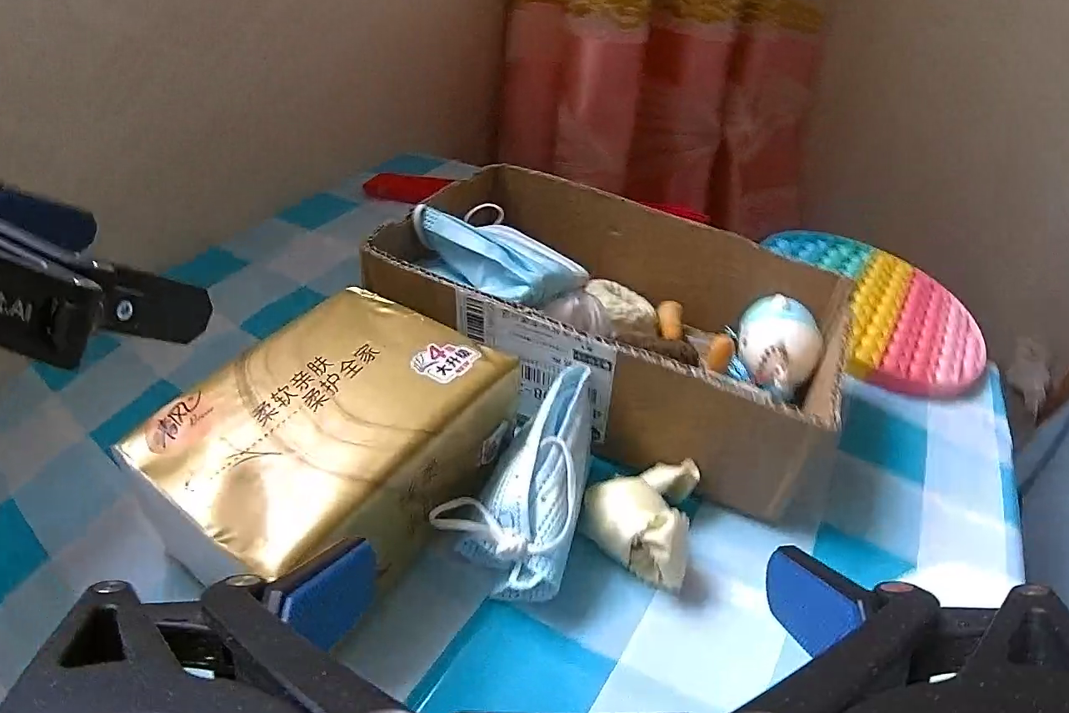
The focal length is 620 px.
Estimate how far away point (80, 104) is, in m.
0.242
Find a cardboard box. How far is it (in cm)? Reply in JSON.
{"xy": [666, 412], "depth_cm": 24.6}
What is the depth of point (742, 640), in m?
0.218
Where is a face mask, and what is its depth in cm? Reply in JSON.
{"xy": [499, 261], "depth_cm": 27.2}
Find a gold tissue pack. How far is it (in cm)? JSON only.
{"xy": [365, 415], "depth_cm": 19.9}
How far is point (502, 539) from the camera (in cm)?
20.9
